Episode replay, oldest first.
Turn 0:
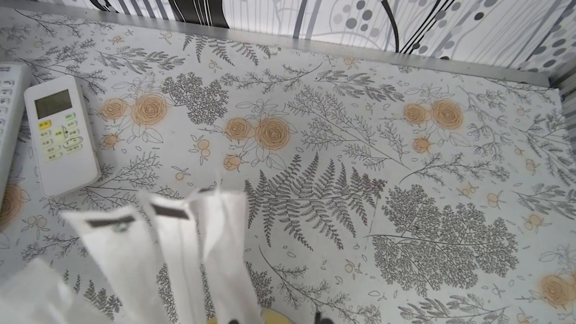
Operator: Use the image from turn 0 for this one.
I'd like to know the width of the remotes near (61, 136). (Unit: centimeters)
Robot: approx. 5.9 centimetres
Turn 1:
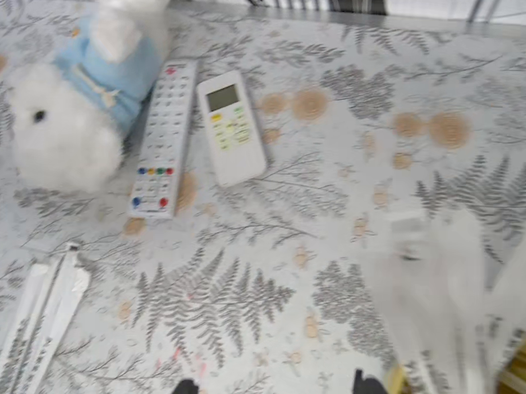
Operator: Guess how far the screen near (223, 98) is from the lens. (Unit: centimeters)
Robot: approx. 43.2 centimetres
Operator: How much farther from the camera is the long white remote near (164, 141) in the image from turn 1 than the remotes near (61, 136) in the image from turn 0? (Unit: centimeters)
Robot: 12.7 centimetres
